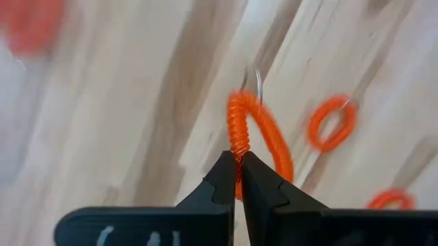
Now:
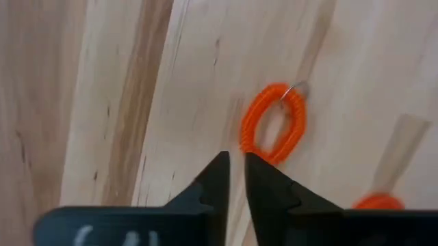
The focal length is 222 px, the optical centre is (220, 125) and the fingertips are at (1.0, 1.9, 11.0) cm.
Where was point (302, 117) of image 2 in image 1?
[352, 122]
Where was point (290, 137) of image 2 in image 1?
[340, 134]
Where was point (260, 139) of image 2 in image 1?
[320, 132]
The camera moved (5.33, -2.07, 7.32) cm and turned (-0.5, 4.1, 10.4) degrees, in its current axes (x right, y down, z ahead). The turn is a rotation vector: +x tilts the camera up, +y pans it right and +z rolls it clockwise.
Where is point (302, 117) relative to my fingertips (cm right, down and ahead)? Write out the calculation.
In image 1: (352, 122)
Lens distortion: small
Corrected for the turn = (352, 122) rotated by (0.5, -4.1, -10.4) degrees = (329, 99)
Shift in x = 329 − 302 = 27 px
Pixels from centre = 329 − 220 = 109 px
Depth = (focal length × move right − pixels from centre × move ahead) / shift = (222 × 5.33 − 109 × 7.32) / 27 = (1183.26 − 797.88) / 27 = 385.38 / 27 = 14.3 cm
Right of the camera = (x − centre x) × depth / focal length = (302 − 220) × 14.3 / 222 = 5.3 cm
Down from the camera = (y − centre y) × depth / focal length = (117 − 125) × 14.3 / 222 = -0.5 cm
From the fingertips = (right, down, depth) − fingertips = (5.3, -0.5, 14.3) − (1.0, 1.9, 11.0) = (4.3, -2.4, 3.3) cm
Between the fingers? no
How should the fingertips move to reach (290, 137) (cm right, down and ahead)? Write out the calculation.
In image 1: (340, 134)
Lens distortion: small
Corrected for the turn = (340, 134) rotated by (0.5, -4.1, -10.4) degrees = (320, 112)
Shift in x = 320 − 290 = 30 px
Pixels from centre = 320 − 220 = 100 px
Depth = (focal length × move right − pixels from centre × move ahead) / shift = (222 × 5.33 − 100 × 7.32) / 30 = (1183.26 − 732) / 30 = 451.26 / 30 = 15.0 cm
Right of the camera = (x − centre x) × depth / focal length = (290 − 220) × 15.0 / 222 = 4.7 cm
Down from the camera = (y − centre y) × depth / focal length = (137 − 125) × 15.0 / 222 = 0.8 cm
From the fingertips = (right, down, depth) − fingertips = (4.7, 0.8, 15.0) − (1.0, 1.9, 11.0) = (3.7, -1.1, 4.0) cm
Between the fingers? no
